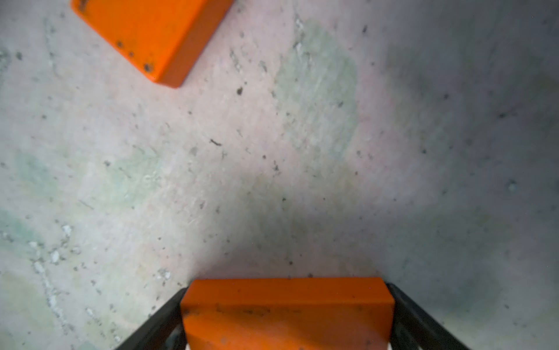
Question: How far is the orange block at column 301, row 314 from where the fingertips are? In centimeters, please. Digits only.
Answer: 2

